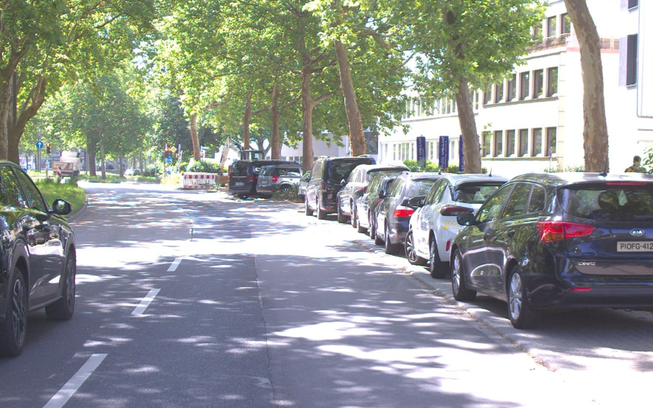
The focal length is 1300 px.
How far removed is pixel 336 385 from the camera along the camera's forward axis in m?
9.11

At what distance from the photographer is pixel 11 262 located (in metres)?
10.3

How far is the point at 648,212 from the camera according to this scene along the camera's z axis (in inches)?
495

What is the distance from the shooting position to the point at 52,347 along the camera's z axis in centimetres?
1079

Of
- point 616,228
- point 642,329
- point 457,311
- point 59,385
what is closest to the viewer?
point 59,385

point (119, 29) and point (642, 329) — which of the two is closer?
point (642, 329)

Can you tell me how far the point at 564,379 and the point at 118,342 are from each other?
3975mm

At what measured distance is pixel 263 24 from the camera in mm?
63541

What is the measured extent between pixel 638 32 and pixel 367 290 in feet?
126

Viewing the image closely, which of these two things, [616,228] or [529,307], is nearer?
[616,228]

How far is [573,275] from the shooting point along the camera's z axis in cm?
1157

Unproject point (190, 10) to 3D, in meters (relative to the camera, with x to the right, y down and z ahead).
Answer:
(-7.16, -10.11, 68.33)

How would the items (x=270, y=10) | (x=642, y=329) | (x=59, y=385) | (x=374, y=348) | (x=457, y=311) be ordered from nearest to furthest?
(x=59, y=385) → (x=374, y=348) → (x=642, y=329) → (x=457, y=311) → (x=270, y=10)

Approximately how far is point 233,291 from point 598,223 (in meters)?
6.39

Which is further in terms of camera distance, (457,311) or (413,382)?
(457,311)

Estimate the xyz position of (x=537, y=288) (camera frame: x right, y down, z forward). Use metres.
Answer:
(1.90, 0.76, 11.75)

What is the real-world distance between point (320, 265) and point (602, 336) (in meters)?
9.08

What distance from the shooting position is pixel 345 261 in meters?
21.2

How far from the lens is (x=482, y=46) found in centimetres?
3322

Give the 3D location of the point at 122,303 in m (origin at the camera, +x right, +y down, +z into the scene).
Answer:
(-2.33, 1.12, 14.80)

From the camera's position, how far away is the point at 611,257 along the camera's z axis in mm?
11534

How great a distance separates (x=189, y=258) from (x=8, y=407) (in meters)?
14.3

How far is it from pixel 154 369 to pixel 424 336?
2836 mm
